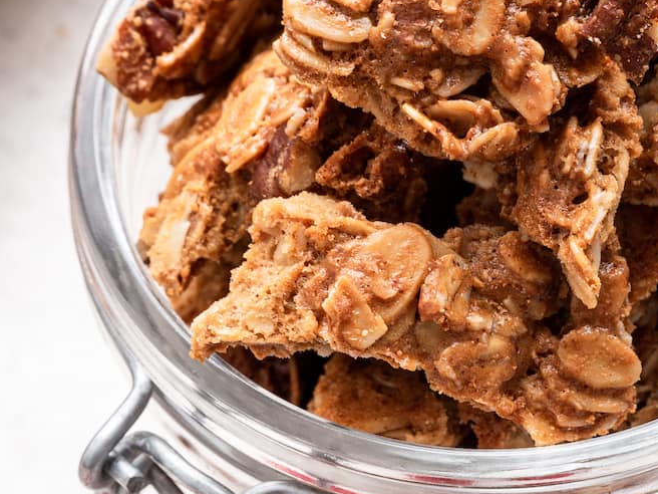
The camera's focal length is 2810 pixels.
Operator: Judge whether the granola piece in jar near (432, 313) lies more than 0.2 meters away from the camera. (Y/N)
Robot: Y.
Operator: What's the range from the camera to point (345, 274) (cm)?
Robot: I'd say 30.7 centimeters.
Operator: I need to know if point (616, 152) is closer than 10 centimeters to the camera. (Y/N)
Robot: N.
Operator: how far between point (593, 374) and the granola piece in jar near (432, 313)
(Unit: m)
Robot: Approximately 0.019 meters.
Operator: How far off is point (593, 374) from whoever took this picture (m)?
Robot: Approximately 0.311 meters.
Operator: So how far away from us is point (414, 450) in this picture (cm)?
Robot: Maybe 32.0 centimeters.
